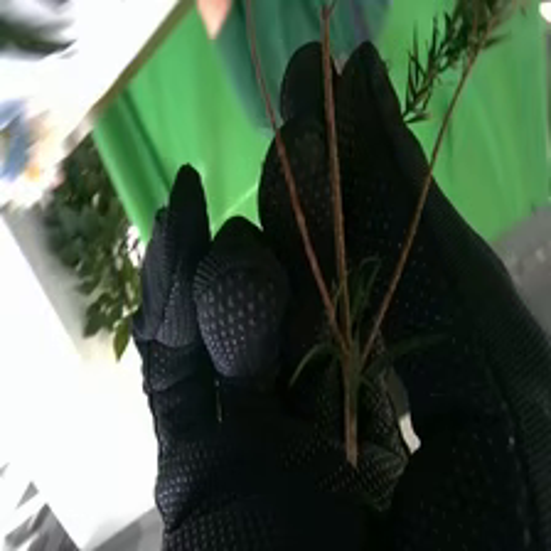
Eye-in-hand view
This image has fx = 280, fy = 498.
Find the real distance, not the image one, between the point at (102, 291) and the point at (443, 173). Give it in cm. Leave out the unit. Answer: 283
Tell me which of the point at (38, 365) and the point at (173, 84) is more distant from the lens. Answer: point at (38, 365)
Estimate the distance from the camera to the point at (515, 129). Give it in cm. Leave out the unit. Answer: 113
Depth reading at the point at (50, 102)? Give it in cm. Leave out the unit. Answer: 26
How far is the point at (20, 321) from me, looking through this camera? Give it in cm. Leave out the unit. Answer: 228
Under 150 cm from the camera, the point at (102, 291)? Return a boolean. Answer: False
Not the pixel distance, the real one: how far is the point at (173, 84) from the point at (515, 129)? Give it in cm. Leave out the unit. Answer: 146
